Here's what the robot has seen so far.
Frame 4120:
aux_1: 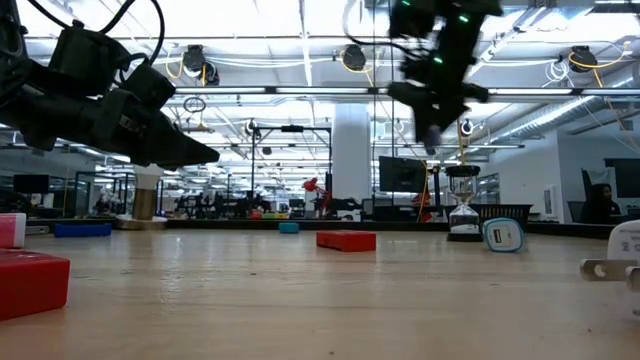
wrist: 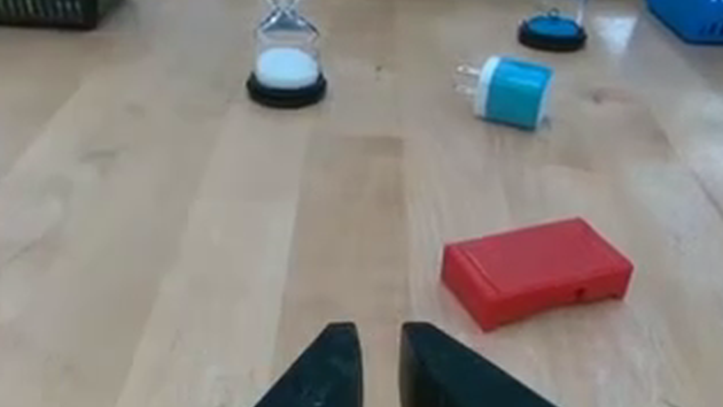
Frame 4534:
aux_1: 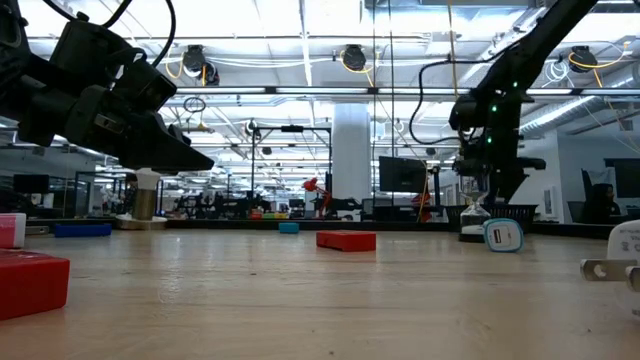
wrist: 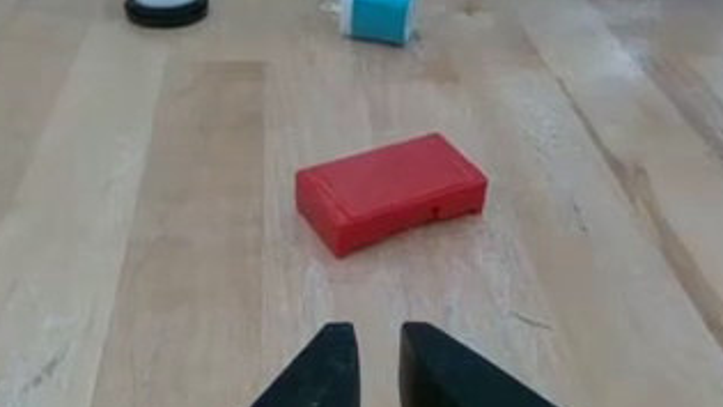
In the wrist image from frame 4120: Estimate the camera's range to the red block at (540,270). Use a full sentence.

From where the picture was taken, the red block at (540,270) is about 0.268 m away.

